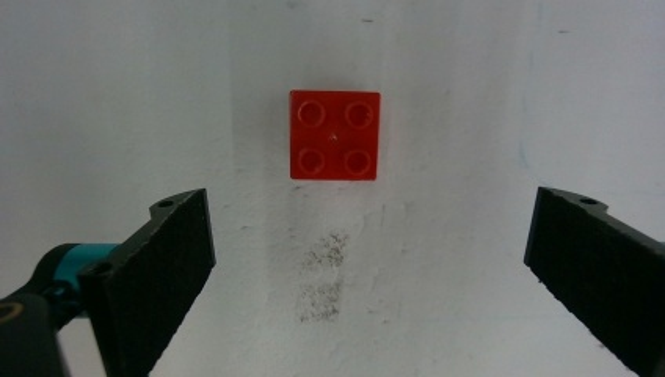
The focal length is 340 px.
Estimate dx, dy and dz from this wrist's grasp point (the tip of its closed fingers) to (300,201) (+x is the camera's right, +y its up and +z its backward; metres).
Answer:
(-0.025, 0.000, -0.063)

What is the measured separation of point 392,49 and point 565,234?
11.1 centimetres

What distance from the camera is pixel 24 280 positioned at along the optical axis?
182 millimetres

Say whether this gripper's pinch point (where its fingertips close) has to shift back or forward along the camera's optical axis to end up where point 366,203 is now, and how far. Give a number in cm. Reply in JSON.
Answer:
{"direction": "forward", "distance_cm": 6.4}

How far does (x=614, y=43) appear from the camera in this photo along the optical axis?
16.2cm

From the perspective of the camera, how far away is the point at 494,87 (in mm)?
165

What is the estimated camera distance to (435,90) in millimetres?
165

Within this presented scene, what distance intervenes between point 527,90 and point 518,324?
0.13 m

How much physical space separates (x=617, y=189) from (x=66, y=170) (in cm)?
28.5

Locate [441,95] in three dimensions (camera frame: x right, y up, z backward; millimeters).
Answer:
(53, 45, -165)

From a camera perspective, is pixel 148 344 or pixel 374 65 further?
pixel 374 65

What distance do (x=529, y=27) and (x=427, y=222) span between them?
10.5cm

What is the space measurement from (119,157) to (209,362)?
0.404 ft

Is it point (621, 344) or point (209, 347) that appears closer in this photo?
point (621, 344)

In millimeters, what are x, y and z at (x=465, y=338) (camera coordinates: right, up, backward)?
(77, -87, -197)

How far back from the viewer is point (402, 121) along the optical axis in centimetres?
16.8

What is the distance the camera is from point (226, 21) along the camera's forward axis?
0.15m

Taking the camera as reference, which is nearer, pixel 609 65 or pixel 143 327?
pixel 143 327

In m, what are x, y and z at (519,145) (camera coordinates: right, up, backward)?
(0.096, 0.022, -0.173)

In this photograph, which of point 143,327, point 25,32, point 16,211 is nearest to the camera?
point 143,327

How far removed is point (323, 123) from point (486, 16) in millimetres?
93

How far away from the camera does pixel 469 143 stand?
0.563ft

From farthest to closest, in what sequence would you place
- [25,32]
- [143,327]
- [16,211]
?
1. [16,211]
2. [25,32]
3. [143,327]

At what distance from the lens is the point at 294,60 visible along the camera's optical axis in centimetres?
15.9

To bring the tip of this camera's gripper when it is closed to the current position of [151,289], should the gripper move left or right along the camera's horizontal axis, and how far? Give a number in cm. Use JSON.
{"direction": "left", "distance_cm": 4.6}

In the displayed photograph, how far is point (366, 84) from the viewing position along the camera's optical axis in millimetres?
163

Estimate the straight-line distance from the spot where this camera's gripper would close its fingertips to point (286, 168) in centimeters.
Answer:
6.9
